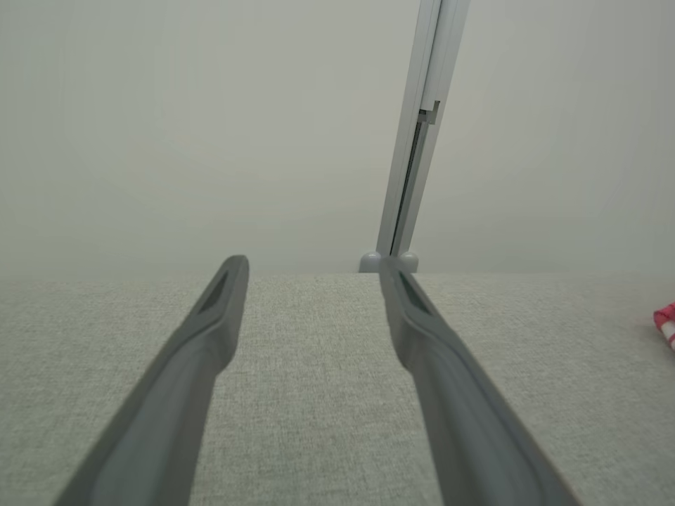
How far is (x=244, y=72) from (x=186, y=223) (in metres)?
0.25

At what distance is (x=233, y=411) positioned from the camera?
17.3 centimetres

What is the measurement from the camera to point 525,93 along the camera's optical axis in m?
0.55

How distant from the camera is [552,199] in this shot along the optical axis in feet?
2.15

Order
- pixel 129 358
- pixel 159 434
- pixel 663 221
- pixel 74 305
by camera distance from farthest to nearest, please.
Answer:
1. pixel 663 221
2. pixel 74 305
3. pixel 129 358
4. pixel 159 434

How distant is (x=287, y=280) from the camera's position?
304mm

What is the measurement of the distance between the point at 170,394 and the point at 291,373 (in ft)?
0.47

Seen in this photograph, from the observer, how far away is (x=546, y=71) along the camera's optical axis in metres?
0.54

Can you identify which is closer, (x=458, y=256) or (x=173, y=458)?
(x=173, y=458)

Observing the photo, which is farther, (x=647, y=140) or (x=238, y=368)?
(x=647, y=140)

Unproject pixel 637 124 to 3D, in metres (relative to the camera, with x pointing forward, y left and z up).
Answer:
(0.607, -0.535, 0.230)

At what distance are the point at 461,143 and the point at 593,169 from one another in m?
0.27

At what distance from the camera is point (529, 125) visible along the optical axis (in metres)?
0.58

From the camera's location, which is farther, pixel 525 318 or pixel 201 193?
pixel 201 193

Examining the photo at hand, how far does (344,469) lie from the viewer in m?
0.15

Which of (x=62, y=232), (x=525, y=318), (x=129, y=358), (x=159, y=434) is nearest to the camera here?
(x=159, y=434)

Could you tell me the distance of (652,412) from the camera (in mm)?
195

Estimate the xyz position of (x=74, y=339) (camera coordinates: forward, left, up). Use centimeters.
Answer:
(21.1, 16.6, -5.5)

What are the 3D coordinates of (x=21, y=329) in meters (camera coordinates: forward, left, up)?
(0.215, 0.208, -0.051)

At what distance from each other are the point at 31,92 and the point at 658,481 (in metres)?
0.70

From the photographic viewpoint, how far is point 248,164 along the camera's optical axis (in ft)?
1.73

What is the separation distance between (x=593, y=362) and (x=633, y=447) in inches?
2.66

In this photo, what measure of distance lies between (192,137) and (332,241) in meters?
0.28
